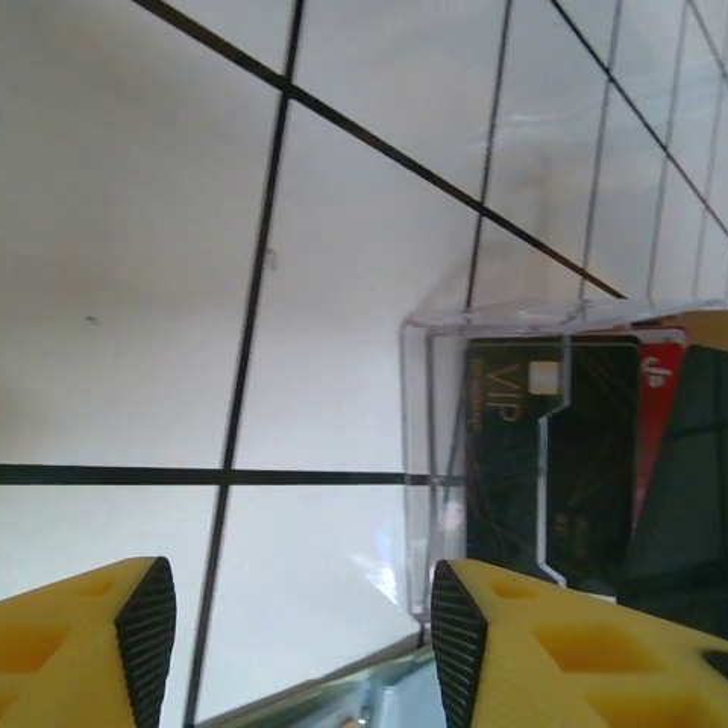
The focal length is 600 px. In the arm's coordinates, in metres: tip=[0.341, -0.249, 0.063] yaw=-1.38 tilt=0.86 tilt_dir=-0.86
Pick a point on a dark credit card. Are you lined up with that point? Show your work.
Dark credit card: pixel (551, 423)
Where the gripper would land if lowered straight down: (128, 510)
Gap right in the image ~ 0.134 m
Gap up in the image ~ 0.008 m
Image right, in the arm's axes = (cos(yaw), sin(yaw)) = (cos(-1.38), sin(-1.38)) = (0.190, -0.982)
Image up, in the arm's axes = (-sin(yaw), cos(yaw)) = (0.982, 0.190)
Move = gap right * image right + gap up * image up = 0.134 * (0.190, -0.982) + 0.008 * (0.982, 0.190) = (0.033, -0.130) m
Target = tip + move = (0.341, -0.249) + (0.033, -0.130) = (0.374, -0.379) m
Length of the move = sqrt(0.033**2 + (-0.130)**2) = 0.134 m
Lined up (within 0.02 m)? 0.134 >= 0.02, so no
